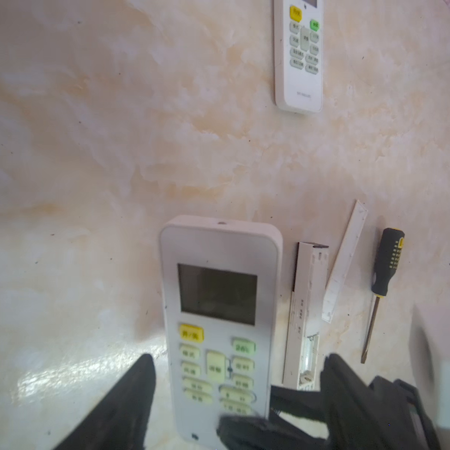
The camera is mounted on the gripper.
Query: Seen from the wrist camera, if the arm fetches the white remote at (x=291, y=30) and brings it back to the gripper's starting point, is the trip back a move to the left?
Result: Yes
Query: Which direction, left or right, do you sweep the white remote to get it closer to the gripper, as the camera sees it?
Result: Left
